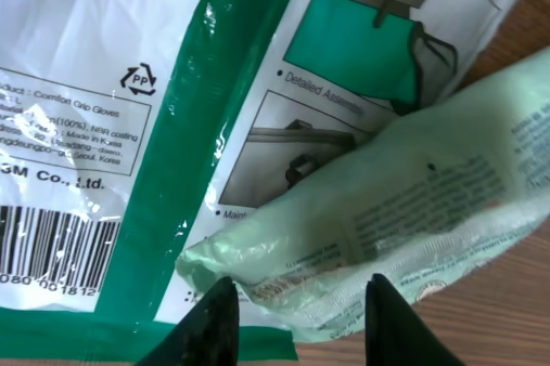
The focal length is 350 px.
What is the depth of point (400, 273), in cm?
9.9
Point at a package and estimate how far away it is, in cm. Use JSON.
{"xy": [164, 93], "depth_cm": 9.2}
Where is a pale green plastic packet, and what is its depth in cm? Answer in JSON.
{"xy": [419, 205], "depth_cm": 9.0}
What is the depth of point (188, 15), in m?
0.085
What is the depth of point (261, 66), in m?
0.095
